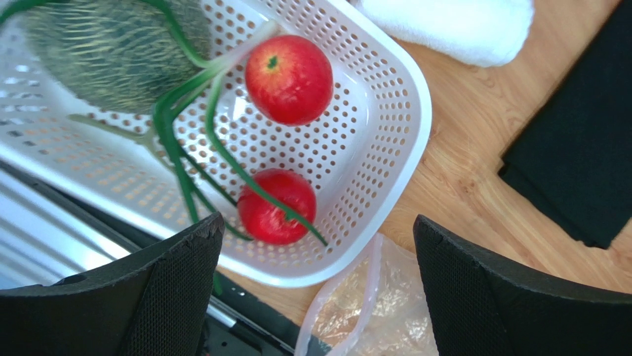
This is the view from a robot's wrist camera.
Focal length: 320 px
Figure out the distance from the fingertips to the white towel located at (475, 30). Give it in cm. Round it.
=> Roughly 28 centimeters.
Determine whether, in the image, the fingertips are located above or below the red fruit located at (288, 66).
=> Below.
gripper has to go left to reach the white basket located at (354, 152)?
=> No
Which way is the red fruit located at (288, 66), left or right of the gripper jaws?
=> left
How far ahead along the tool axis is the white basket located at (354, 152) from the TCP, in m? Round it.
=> Approximately 0.18 meters.
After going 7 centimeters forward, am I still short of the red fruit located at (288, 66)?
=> Yes
